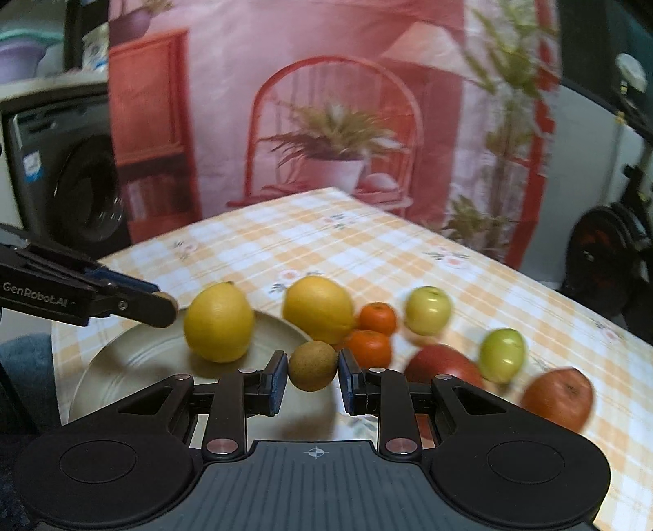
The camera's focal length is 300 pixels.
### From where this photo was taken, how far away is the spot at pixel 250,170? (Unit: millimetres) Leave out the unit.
659

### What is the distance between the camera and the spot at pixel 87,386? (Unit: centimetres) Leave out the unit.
18.0

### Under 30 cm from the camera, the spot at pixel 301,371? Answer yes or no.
yes

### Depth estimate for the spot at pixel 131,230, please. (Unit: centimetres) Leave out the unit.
67.4

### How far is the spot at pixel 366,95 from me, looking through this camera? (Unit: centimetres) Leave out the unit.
58.1

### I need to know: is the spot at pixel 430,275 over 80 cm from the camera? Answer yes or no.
no

